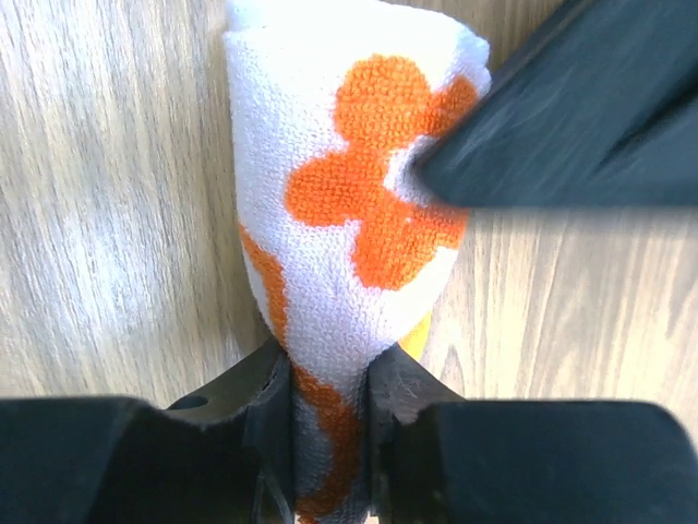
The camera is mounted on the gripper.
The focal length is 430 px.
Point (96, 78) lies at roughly 117 millimetres from the camera.
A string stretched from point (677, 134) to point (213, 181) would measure 116 millimetres.
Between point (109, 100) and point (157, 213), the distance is 34 millimetres.
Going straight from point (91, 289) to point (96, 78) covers 62 millimetres.
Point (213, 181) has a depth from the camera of 134 millimetres.
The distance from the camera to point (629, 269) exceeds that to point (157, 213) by 66 millimetres.
